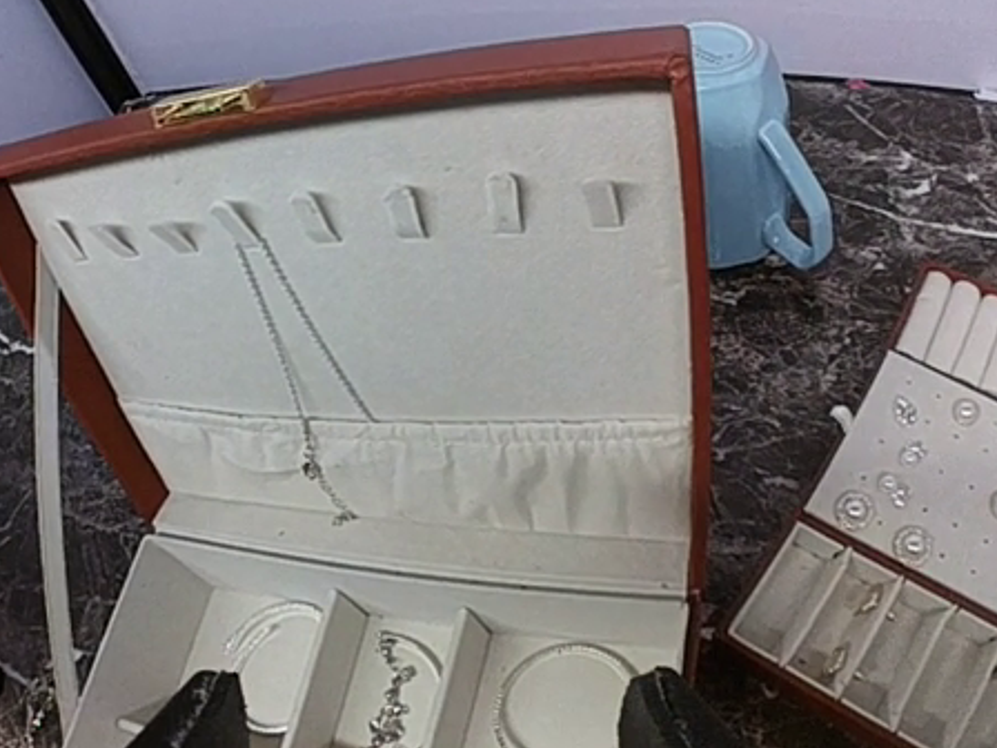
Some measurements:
If the blue mug swapped spots with whatever lies at the centre of the frame, would the centre item head right or left?
Options: left | right
right
Which side of centre would the blue mug appear on in a copy of this photo wrongly mirrored left-to-right twice, left or right?
Options: left | right
right
